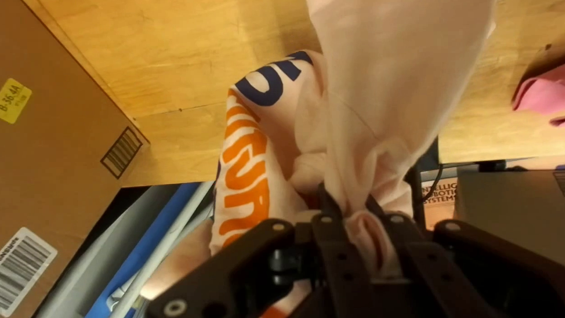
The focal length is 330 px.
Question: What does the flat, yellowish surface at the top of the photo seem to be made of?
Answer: Wood

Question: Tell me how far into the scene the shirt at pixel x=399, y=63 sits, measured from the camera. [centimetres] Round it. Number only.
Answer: 16

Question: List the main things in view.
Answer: Black gripper, printed pale pink cloth, cardboard box, wooden surface, bright pink material

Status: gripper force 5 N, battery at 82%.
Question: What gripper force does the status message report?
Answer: The reported gripper force is 5 N.

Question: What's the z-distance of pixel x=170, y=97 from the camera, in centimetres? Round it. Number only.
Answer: 47

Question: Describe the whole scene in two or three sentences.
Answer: A black gripper at the bottom of the view is holding a bunched-up pale pink cloth printed with orange and dark blue lettering. Behind it is a yellowish wooden surface, with a cardboard box bearing labels on the left. A bit of brighter pink material shows at the right edge, above another box-like object.

